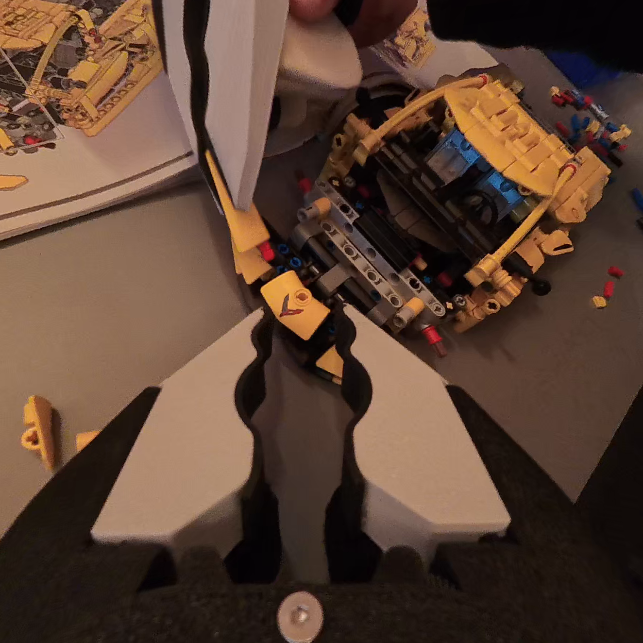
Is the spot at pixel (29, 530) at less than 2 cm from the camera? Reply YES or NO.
NO

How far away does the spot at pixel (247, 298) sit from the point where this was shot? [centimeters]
17.6 cm

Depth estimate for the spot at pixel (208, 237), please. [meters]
0.185 m

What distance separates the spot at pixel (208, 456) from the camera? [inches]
2.9 in

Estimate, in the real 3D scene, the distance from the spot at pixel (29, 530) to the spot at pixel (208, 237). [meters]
0.145 m

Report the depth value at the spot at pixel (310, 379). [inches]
6.8 in

